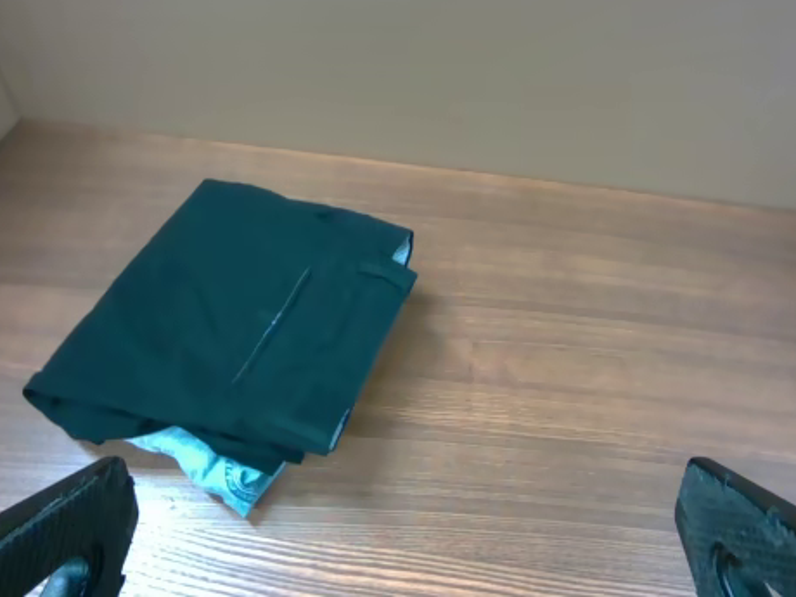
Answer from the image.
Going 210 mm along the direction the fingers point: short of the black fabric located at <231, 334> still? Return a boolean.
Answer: true
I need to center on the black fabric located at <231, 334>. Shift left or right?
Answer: For the black fabric located at <231, 334>, it's left.
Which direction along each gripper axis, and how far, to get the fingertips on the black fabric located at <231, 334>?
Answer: Go 159 mm to the left, 182 mm down and 352 mm forward.
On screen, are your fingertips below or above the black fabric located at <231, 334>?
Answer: In the 2D image, the fingertips are below the black fabric located at <231, 334>.
